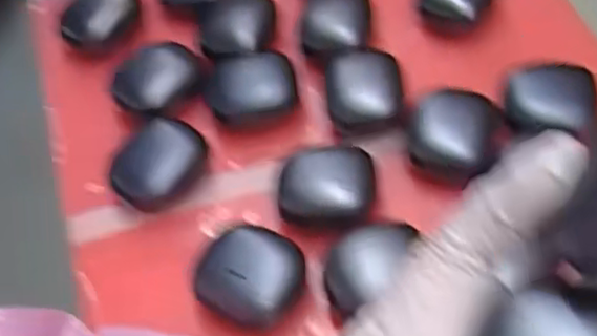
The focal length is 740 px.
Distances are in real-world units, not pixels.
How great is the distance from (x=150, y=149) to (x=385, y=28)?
7.06 inches

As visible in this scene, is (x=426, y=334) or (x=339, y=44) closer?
(x=426, y=334)

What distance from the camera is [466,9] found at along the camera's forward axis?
18.30 inches

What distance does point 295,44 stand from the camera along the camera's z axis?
47.9cm

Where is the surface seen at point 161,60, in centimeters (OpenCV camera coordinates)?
(-8.7, -6.9, 47.6)

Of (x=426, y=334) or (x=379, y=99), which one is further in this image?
(x=379, y=99)

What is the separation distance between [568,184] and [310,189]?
0.649 feet

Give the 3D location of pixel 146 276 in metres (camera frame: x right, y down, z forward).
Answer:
(-0.082, 0.059, 0.407)

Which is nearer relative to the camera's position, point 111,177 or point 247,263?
point 247,263

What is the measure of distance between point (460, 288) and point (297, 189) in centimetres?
17.5

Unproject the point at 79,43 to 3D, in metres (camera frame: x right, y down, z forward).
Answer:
(-0.148, -0.084, 0.510)

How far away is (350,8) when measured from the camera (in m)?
0.48

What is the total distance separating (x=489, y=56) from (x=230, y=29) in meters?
0.17

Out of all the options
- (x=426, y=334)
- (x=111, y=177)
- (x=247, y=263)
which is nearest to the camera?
(x=426, y=334)

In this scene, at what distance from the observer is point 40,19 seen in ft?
1.82

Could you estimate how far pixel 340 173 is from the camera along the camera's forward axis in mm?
394

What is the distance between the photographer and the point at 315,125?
47.0 cm

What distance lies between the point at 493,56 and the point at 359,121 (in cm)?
10.9

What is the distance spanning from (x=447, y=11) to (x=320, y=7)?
0.08 m

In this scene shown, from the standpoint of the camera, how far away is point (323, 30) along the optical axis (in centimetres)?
47.2

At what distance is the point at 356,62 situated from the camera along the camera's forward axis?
44.9 cm

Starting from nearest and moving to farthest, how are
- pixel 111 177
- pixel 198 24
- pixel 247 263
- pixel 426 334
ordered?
1. pixel 426 334
2. pixel 247 263
3. pixel 111 177
4. pixel 198 24

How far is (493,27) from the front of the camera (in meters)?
0.47
